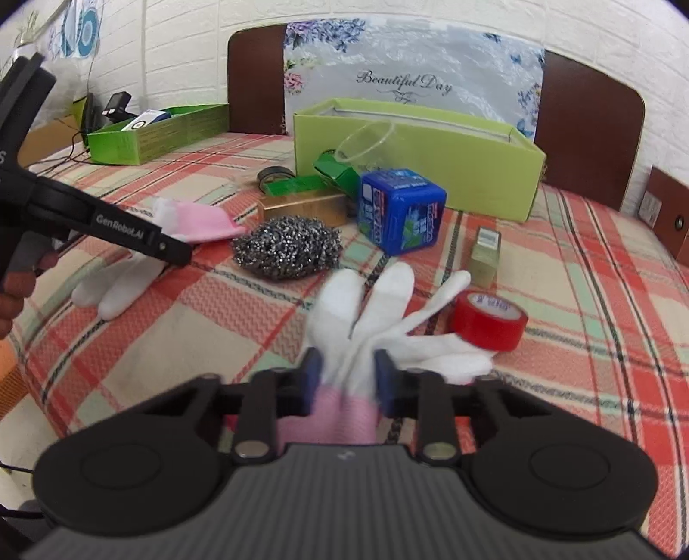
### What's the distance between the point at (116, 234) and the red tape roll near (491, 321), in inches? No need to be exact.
8 inches.

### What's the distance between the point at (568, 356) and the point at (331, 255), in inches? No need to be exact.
7 inches.

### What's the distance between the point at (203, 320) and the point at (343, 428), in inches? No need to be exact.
5 inches.

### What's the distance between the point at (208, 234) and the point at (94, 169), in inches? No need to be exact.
20 inches.

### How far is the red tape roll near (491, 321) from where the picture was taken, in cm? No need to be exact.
16 centimeters.

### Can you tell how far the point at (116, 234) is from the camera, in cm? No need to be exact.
15 centimeters.

